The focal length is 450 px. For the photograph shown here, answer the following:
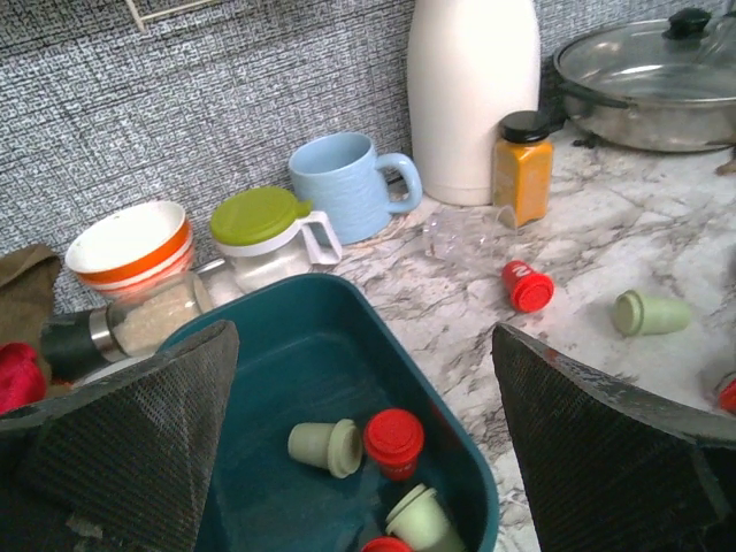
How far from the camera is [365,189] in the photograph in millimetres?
444

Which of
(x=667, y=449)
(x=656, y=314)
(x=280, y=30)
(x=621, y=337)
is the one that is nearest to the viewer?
(x=667, y=449)

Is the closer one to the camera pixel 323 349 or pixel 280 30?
pixel 323 349

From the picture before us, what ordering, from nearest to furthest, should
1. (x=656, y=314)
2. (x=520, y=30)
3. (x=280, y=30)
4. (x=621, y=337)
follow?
(x=656, y=314), (x=621, y=337), (x=520, y=30), (x=280, y=30)

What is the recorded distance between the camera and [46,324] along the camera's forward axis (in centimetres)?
37.5

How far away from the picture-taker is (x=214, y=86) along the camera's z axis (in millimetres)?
455

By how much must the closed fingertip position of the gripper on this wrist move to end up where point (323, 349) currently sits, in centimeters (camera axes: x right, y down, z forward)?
(-3.1, 4.2, 22.9)

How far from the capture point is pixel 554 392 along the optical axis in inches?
3.88

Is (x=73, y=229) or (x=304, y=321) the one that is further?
(x=73, y=229)

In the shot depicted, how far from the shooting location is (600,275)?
399mm

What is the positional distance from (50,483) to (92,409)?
15mm

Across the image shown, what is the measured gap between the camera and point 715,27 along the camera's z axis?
0.565 metres

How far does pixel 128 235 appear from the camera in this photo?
1.545 ft

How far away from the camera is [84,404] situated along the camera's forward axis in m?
0.080

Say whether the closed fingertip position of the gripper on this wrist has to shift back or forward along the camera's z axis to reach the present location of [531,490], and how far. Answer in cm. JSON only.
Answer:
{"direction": "back", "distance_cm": 3.6}

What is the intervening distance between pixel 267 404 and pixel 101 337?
0.512ft

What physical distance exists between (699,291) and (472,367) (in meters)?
0.203

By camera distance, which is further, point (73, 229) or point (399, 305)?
point (73, 229)

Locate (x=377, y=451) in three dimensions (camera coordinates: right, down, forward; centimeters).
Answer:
(0.6, 10.3, 26.6)

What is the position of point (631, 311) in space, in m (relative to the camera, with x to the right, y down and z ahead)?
(0.195, 0.025, 0.329)

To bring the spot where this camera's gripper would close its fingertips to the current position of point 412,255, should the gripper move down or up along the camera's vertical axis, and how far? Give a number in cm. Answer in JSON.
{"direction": "up", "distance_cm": 4.0}

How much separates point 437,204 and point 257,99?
22.9 centimetres

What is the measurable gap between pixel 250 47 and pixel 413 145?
0.651 feet

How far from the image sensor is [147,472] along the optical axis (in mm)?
92

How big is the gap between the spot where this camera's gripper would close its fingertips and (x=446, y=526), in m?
0.163

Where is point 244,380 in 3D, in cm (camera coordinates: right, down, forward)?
(-10.1, 8.4, 36.7)

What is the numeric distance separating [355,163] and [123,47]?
234 mm
